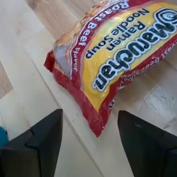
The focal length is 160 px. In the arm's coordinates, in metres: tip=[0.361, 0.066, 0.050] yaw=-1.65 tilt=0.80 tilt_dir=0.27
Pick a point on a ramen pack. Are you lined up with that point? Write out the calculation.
Ramen pack: at (123, 59)
Spot straight below the gripper: (98, 121)
Gap right in the picture ≈ 0.026 m
Gap up in the picture ≈ 0.042 m
Picture right, in the arm's axes = (cos(yaw), sin(yaw)) = (cos(-1.65), sin(-1.65)) = (-0.079, -0.997)
Picture up, in the arm's axes = (-sin(yaw), cos(yaw)) = (0.997, -0.079)
Move = gap right × picture right + gap up × picture up = 0.026 × (-0.079, -0.997) + 0.042 × (0.997, -0.079) = (0.040, -0.029) m
Goal = tip + move = (0.361, 0.066) + (0.040, -0.029) = (0.401, 0.037) m
Length of the move = √(0.040² + (-0.029)²) = 0.049 m
Lined up (within 0.02 m)? 0.049 ≥ 0.02, so no
